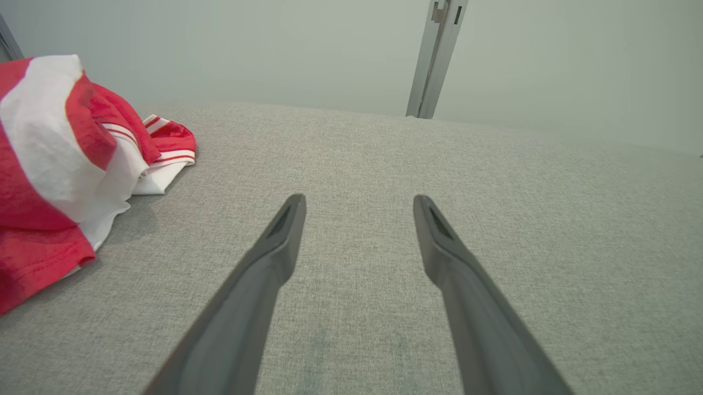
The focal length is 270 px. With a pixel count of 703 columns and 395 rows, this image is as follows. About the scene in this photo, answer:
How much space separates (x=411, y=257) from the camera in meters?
0.204

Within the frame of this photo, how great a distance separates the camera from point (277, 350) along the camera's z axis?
15.3cm

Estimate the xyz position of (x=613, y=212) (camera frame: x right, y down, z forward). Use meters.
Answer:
(0.268, 0.024, 0.265)

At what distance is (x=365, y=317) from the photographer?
0.170m

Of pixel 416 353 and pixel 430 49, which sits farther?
pixel 430 49

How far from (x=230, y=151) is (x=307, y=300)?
0.629 ft

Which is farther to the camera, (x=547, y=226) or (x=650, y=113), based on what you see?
(x=650, y=113)

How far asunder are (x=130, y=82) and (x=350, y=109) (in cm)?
57.1

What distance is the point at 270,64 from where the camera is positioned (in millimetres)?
636

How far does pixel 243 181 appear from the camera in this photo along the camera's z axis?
25.2 centimetres

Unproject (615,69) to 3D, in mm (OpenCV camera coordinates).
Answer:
(650, -296, 628)

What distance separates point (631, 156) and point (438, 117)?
0.409 metres

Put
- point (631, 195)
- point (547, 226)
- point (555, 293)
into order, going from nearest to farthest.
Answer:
1. point (555, 293)
2. point (547, 226)
3. point (631, 195)

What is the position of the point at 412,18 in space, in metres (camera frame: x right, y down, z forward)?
(0.130, -0.371, 0.574)

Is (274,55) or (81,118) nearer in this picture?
(81,118)

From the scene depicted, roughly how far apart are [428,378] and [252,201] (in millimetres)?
183

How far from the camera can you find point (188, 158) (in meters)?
0.258

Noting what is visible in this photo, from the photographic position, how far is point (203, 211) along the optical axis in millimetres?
222

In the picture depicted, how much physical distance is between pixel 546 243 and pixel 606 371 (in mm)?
97

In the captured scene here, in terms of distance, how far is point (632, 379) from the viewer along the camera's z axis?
0.503 ft

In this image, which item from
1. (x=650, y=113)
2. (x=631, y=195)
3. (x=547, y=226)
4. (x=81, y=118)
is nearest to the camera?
(x=81, y=118)

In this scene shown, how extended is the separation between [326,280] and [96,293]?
150 mm

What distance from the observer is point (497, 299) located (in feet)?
0.210
